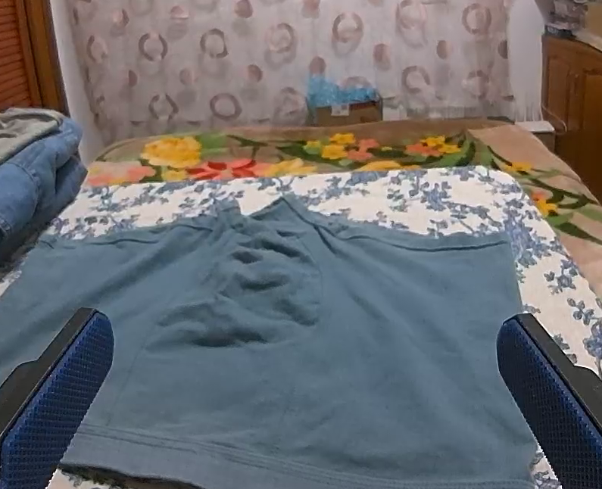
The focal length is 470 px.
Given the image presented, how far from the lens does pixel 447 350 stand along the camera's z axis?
0.292 m

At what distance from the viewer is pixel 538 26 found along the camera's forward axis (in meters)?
1.901

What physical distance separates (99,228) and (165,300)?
187mm

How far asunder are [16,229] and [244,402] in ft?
1.000

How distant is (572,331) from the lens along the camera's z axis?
0.957ft

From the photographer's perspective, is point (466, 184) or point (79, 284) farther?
point (466, 184)

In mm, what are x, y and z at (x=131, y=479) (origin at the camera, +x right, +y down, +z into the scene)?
(-93, 135, 227)

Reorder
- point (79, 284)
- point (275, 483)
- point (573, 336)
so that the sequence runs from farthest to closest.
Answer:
point (79, 284), point (573, 336), point (275, 483)

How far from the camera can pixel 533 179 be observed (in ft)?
3.627

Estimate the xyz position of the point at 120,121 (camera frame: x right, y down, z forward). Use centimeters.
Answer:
(-97.0, -63.4, 229.6)

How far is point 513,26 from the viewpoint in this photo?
75.32 inches

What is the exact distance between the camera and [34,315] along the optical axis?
34.6 centimetres

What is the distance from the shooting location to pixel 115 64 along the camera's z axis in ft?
7.002

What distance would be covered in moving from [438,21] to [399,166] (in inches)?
43.47

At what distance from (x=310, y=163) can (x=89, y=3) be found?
5.241ft

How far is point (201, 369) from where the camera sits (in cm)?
30.2

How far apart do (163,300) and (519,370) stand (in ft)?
1.034

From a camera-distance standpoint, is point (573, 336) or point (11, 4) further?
point (11, 4)

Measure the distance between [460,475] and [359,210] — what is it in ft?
1.053

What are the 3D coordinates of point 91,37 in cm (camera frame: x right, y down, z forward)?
(-109.4, -103.4, 206.1)

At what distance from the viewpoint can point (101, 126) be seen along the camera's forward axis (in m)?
2.315

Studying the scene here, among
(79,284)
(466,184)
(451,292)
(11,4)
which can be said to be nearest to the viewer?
(451,292)

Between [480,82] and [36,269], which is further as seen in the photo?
[480,82]
